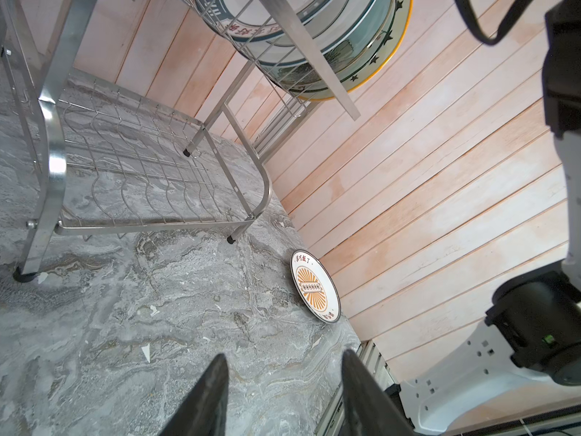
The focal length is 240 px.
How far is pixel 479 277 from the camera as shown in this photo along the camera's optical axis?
24.64 inches

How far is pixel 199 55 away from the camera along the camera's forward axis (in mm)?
549

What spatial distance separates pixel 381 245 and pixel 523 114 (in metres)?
0.438

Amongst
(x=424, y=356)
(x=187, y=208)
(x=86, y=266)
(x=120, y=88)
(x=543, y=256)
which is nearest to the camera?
(x=86, y=266)

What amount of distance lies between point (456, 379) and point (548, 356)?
4.64 inches

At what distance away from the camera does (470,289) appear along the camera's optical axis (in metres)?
0.634

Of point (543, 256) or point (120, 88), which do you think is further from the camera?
point (543, 256)

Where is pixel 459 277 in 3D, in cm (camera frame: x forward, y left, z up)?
(64.4, -44.1, -14.5)

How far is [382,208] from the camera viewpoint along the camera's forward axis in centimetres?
72.6

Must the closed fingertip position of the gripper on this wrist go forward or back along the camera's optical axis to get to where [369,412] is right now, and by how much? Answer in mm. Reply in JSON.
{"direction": "back", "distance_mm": 29}

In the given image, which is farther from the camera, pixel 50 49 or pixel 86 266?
pixel 86 266

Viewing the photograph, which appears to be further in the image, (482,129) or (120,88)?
(482,129)

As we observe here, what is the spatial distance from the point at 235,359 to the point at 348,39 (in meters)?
0.415

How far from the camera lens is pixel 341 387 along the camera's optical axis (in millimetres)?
493

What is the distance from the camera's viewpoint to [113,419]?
0.227 metres

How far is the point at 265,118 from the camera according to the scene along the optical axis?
836 mm

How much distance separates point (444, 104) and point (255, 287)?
656mm

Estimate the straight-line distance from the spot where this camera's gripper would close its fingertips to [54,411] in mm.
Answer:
251

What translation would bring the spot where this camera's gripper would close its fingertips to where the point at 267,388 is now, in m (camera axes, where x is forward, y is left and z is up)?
(0.277, 0.034, -0.194)

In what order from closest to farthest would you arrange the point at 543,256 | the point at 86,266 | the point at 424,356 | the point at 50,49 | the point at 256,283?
the point at 50,49 < the point at 86,266 < the point at 256,283 < the point at 543,256 < the point at 424,356

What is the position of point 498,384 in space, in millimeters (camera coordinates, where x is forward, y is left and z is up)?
(302, -257, -193)

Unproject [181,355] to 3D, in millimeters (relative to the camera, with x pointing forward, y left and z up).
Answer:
(306, 140, -164)

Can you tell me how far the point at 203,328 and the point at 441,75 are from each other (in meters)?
0.795

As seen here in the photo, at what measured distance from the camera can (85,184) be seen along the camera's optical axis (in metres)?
0.339

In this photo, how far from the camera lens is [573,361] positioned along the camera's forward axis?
23.8cm

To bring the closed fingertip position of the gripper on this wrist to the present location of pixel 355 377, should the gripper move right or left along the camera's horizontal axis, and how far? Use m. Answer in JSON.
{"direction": "right", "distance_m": 0.022}

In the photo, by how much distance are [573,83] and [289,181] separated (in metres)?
0.717
